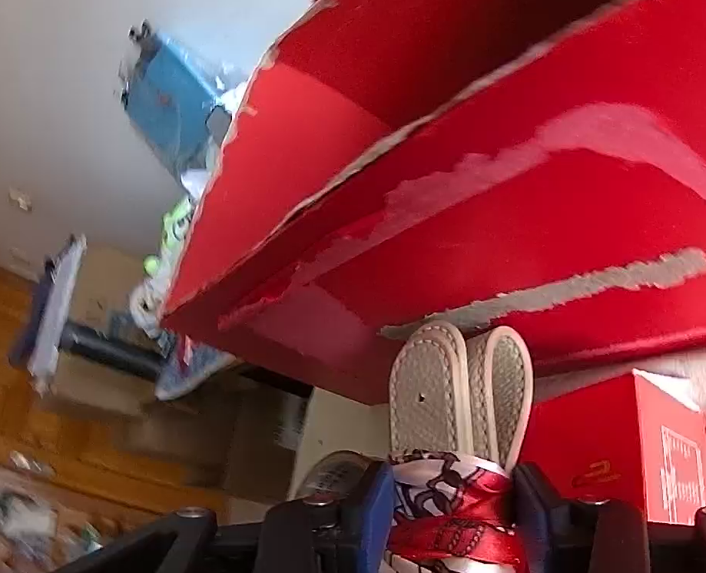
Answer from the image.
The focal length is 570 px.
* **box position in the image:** 604,206
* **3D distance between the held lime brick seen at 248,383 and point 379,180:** no held lime brick in this image
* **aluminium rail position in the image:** aluminium rail not found
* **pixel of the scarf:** 450,543
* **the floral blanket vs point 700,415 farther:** floral blanket not visible
